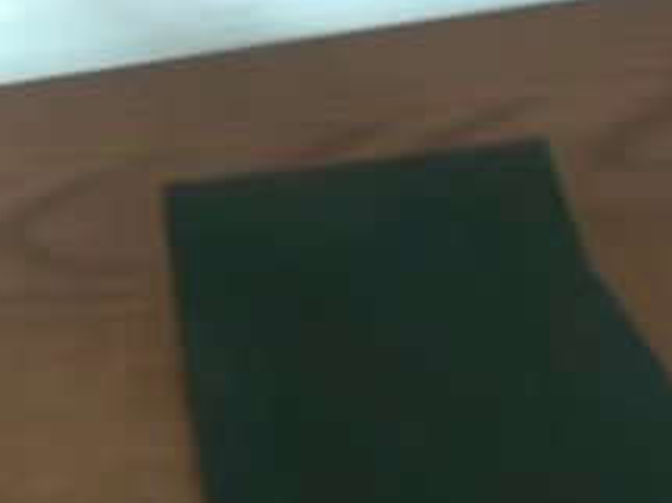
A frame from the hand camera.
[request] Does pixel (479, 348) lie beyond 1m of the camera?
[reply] no
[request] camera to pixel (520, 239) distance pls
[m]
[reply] 0.531
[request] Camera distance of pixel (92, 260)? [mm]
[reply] 505
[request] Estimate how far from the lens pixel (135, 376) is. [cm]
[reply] 47.4
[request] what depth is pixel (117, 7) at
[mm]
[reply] 568
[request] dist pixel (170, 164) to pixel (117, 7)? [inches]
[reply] 3.9
